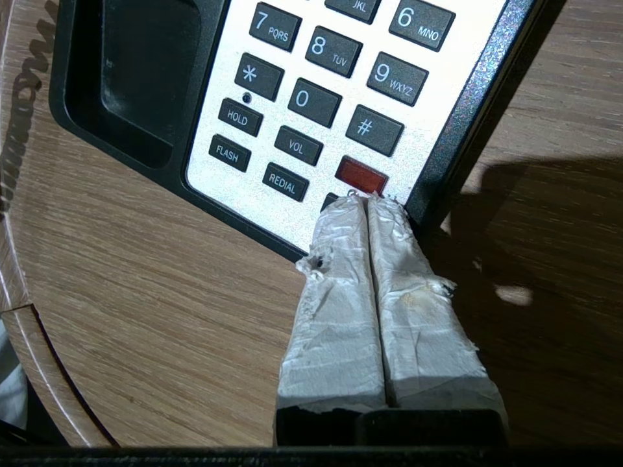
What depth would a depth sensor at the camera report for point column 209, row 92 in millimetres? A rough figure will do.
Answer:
Its depth is about 134 mm.
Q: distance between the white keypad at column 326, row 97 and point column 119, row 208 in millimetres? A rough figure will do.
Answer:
Around 119 mm, point to point.
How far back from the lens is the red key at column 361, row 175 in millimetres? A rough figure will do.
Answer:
The depth is 120 mm.
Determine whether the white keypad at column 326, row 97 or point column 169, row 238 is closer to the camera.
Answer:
The white keypad at column 326, row 97 is the nearer one.
